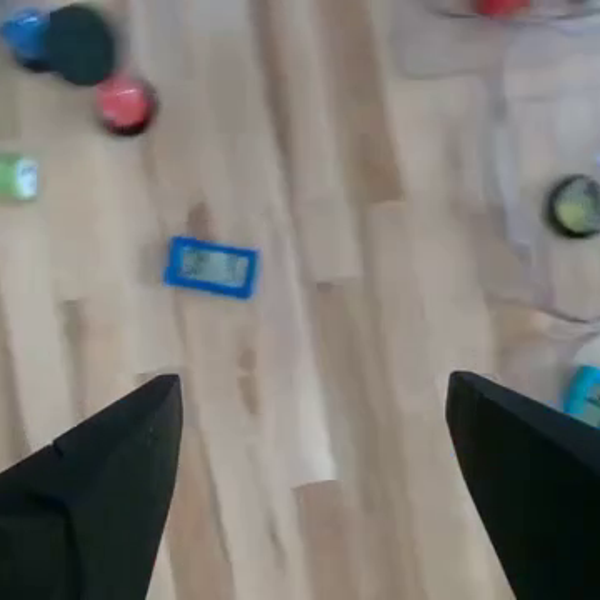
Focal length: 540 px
Question: Compute the x-y correction (tool frame, no approach) needed to point the gripper at the black round disc at (80,35). (in centimetres) Leave out the unit. Use signs: + is right and down.
Answer: [-11.9, -8.9]

Question: find the forward offset of the black round disc at (80,35) from the fingertips along the gripper's axis
(in centimetres) Leave out the unit.
Answer: 23.4

